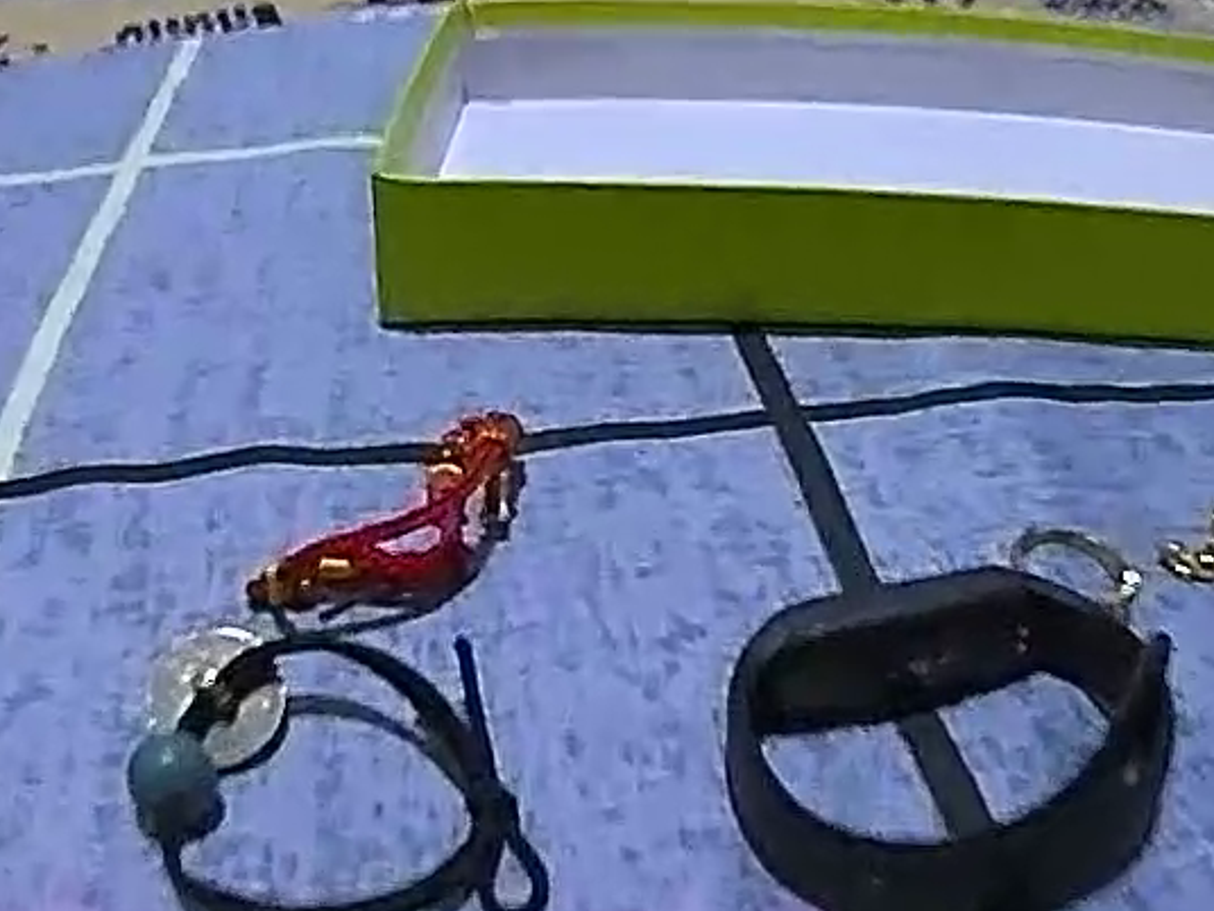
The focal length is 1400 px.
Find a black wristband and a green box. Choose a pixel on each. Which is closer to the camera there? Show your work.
Black wristband: pixel (864, 656), depth: about 20.3 cm
Green box: pixel (1192, 216), depth: about 29.1 cm
Compare the depths: 20.3 < 29.1
Closer: black wristband
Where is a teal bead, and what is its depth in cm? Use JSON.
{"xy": [173, 780], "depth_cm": 17.5}
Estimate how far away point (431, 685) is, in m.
0.204
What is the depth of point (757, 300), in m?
0.293
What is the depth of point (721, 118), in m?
0.396
